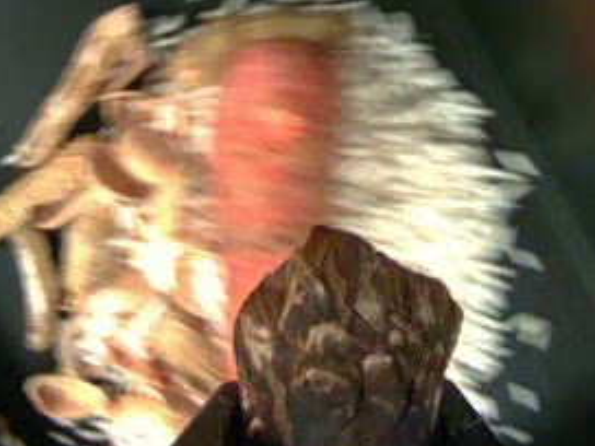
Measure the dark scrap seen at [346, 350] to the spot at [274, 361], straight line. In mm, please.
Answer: 9 mm.
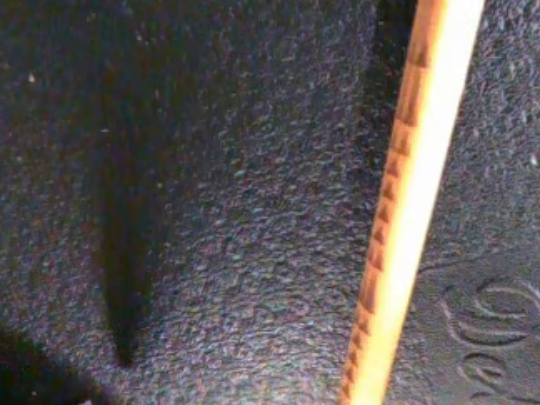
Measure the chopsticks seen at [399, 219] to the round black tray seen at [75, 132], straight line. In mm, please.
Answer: 52 mm.
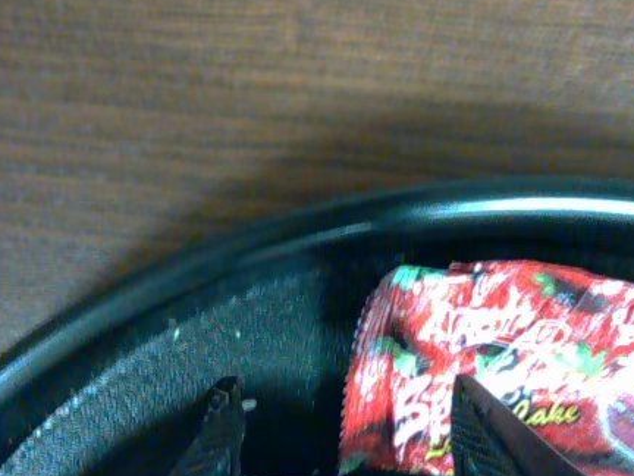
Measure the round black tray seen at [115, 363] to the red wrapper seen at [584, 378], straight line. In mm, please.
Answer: 110 mm.
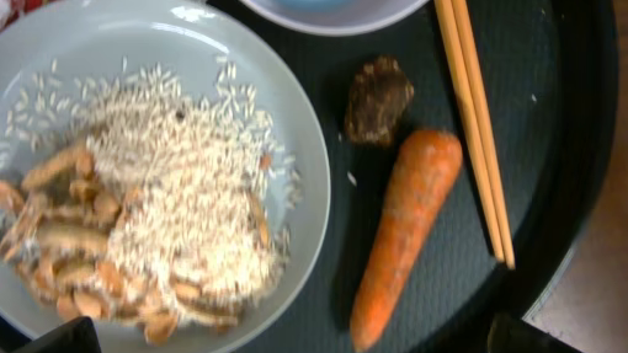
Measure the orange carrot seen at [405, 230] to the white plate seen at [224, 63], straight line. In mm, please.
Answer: 125 mm.
